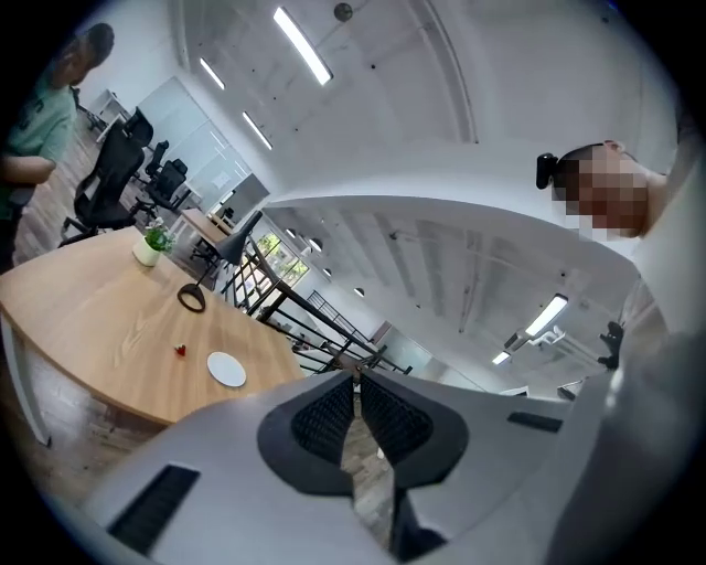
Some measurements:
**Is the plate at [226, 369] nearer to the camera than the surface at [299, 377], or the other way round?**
The plate at [226, 369]

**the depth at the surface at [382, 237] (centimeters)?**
423.8 centimeters

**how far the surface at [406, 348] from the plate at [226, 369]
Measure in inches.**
268.8 inches

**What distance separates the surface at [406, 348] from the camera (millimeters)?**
6368 millimeters

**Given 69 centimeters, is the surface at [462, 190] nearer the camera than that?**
No

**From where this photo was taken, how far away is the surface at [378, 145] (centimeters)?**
229.6 centimeters

